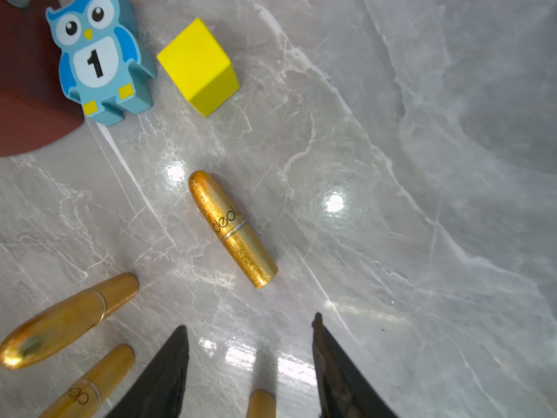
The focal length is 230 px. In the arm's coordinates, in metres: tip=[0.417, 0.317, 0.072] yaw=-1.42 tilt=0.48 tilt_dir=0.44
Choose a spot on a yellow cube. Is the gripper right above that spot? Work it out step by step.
Yellow cube: at (194, 60)
Where the gripper would land: (265, 288)
Error right in the picture ≈ -0.036 m
Error up in the picture ≈ 0.121 m
Picture right, in the arm's axes = (cos(yaw), sin(yaw)) = (cos(-1.42), sin(-1.42)) = (0.150, -0.989)
Picture up, in the arm's axes = (-sin(yaw), cos(yaw)) = (0.989, 0.150)
Move = error right × picture right + error up × picture up = -0.036 × (0.150, -0.989) + 0.121 × (0.989, 0.150) = (0.114, 0.054) m
New position = tip + move = (0.417, 0.317) + (0.114, 0.054) = (0.531, 0.371) m
Length of the move = √(0.114² + 0.054²) = 0.126 m
Lined up (within 0.02 m)? 0.126 ≥ 0.02, so no
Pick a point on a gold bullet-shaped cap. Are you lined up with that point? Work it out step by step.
Gold bullet-shaped cap: at (227, 221)
Where the gripper would land: (265, 288)
Error right in the picture ≈ -0.020 m
Error up in the picture ≈ 0.041 m
Picture right, in the arm's axes = (cos(yaw), sin(yaw)) = (cos(-1.42), sin(-1.42)) = (0.150, -0.989)
Picture up, in the arm's axes = (-sin(yaw), cos(yaw)) = (0.989, 0.150)
Move = error right × picture right + error up × picture up = -0.020 × (0.150, -0.989) + 0.041 × (0.989, 0.150) = (0.038, 0.026) m
New position = tip + move = (0.417, 0.317) + (0.038, 0.026) = (0.455, 0.343) m
Length of the move = √(0.038² + 0.026²) = 0.046 m
Lined up (within 0.02 m)? 0.046 ≥ 0.02, so no
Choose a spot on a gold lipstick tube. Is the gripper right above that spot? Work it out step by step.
Gold lipstick tube: at (67, 319)
Where the gripper would land: (265, 288)
Error right in the picture ≈ -0.088 m
Error up in the picture ≈ -0.001 m
Picture right, in the arm's axes = (cos(yaw), sin(yaw)) = (cos(-1.42), sin(-1.42)) = (0.150, -0.989)
Picture up, in the arm's axes = (-sin(yaw), cos(yaw)) = (0.989, 0.150)
Move = error right × picture right + error up × picture up = -0.088 × (0.150, -0.989) + (-0.001) × (0.989, 0.150) = (-0.014, 0.087) m
New position = tip + move = (0.417, 0.317) + (-0.014, 0.087) = (0.403, 0.404) m
Length of the move = √((-0.014)² + 0.087²) = 0.088 m
Lined up (within 0.02 m)? 0.088 ≥ 0.02, so no
